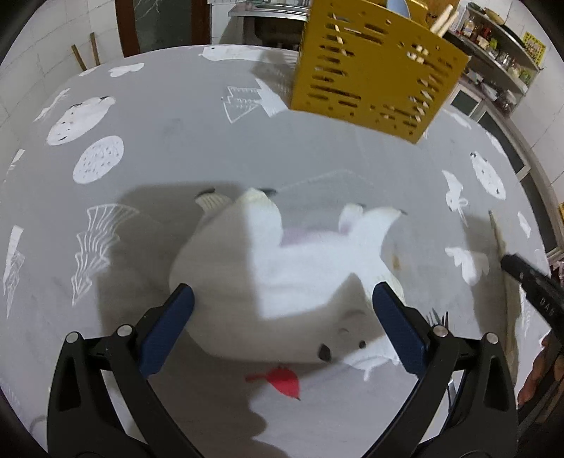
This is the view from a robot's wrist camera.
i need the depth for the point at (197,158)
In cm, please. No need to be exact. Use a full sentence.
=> The z-distance from the camera to the point at (197,158) is 15 centimeters.
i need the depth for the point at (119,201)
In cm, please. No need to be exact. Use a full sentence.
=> The z-distance from the camera to the point at (119,201) is 13 centimeters.
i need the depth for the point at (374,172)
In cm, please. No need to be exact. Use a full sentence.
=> The z-distance from the camera to the point at (374,172) is 17 centimeters.
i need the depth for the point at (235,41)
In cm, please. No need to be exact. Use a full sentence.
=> The z-distance from the camera to the point at (235,41) is 99 centimeters.
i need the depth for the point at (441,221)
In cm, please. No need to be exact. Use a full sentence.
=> The z-distance from the camera to the point at (441,221) is 16 centimeters.
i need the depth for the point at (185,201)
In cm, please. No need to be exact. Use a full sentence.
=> The z-distance from the camera to the point at (185,201) is 14 centimeters.
